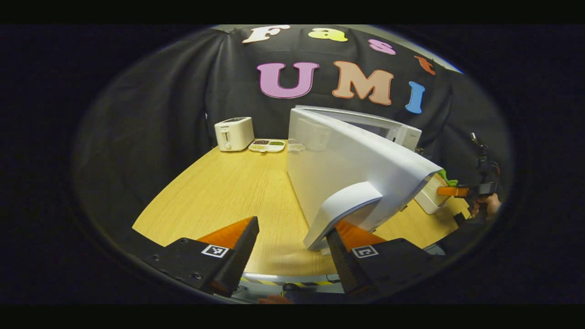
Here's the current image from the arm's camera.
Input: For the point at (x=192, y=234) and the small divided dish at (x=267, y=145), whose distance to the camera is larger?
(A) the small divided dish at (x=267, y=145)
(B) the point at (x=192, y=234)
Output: A
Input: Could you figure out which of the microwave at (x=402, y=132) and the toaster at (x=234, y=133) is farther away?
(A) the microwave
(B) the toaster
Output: B
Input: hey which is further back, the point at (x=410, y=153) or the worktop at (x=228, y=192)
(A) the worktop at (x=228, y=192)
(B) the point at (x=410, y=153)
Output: A
